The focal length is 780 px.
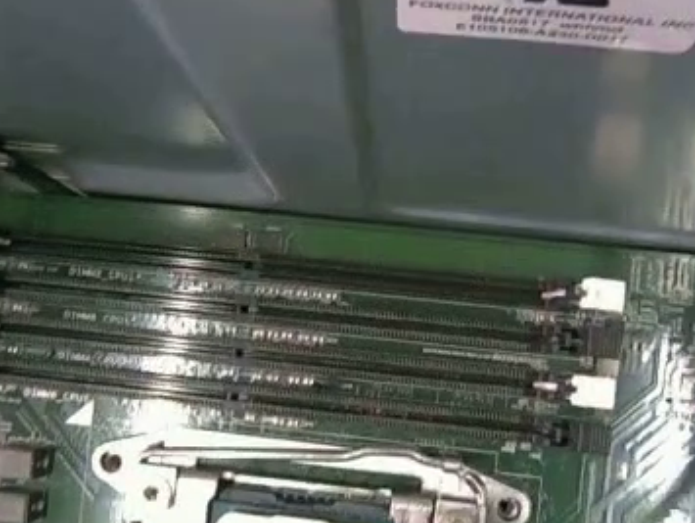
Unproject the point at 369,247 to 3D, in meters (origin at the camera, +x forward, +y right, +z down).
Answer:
(0.185, 0.005, -0.003)

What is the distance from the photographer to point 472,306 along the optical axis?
181 mm

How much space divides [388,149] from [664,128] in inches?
1.79

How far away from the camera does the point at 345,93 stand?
0.354 feet

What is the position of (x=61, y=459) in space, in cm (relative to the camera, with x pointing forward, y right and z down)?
(18.4, -6.9, 4.8)

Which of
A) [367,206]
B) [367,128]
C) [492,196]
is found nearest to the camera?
[367,128]

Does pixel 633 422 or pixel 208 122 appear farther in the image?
pixel 633 422

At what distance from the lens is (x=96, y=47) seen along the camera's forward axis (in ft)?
0.344

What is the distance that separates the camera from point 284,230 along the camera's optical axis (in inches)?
7.36

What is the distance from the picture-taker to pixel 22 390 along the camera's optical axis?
18.6 cm

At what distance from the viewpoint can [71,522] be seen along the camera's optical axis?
18.1cm

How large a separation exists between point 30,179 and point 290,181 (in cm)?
6.9

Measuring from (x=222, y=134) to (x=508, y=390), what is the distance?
0.088 meters

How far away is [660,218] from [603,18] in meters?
0.092

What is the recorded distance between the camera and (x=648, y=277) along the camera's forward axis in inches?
7.16

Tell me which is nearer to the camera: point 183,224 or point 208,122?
point 208,122

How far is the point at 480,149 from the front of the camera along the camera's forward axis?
127mm

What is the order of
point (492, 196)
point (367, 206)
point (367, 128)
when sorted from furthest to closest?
point (367, 206)
point (492, 196)
point (367, 128)

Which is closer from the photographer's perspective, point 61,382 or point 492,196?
point 492,196

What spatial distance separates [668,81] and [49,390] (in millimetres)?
154

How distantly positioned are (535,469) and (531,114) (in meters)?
0.099

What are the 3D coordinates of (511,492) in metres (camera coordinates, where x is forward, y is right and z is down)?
(0.176, 0.038, 0.054)

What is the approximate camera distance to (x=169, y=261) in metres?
0.188
